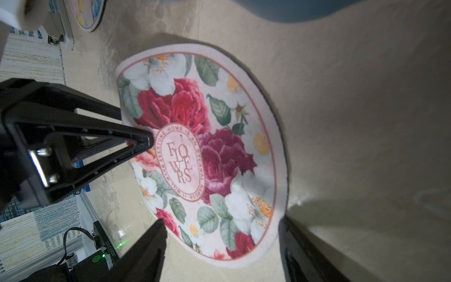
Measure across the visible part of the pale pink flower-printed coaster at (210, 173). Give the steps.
Physical size ≈ 17.4 cm
Edge pixels: (183, 44), (232, 267)
Size in the image = √((232 − 183)² + (267 − 44)²) = 228 px
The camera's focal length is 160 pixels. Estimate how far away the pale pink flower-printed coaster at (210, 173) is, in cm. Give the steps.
Depth = focal length × physical size / size in the image = 160 × 17.4 / 228 = 12.2 cm
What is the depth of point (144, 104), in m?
0.154
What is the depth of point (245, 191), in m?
0.111
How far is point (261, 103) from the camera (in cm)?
9.3
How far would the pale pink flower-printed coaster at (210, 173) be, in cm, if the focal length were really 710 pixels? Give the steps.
Depth = focal length × physical size / size in the image = 710 × 17.4 / 228 = 54.2 cm
